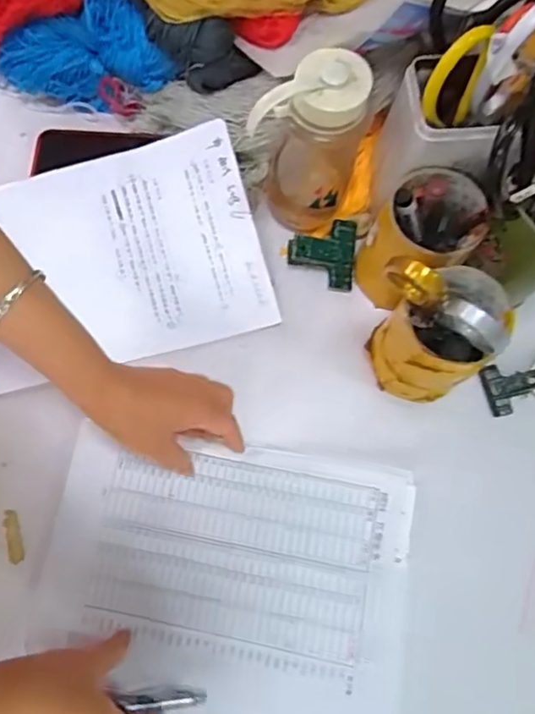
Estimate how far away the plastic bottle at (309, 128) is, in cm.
52.3
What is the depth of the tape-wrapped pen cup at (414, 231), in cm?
53.6
